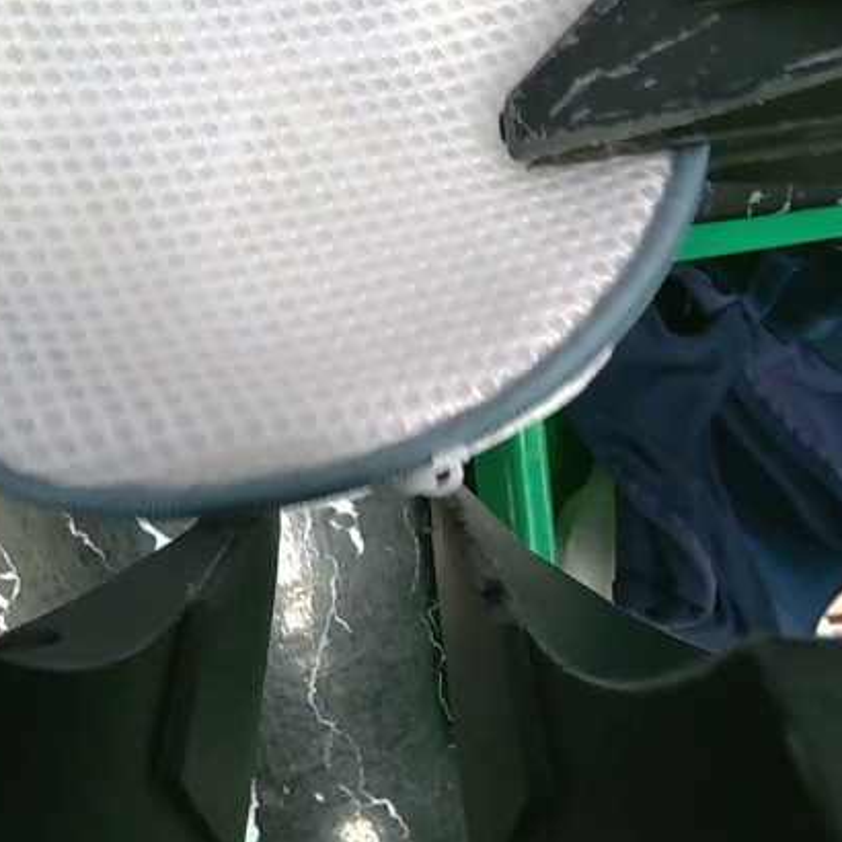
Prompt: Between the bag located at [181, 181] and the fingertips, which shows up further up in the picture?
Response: the bag located at [181, 181]

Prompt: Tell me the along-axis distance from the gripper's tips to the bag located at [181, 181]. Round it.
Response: 1 inch

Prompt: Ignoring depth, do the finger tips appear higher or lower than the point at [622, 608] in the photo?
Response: higher

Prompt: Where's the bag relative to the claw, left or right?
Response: left

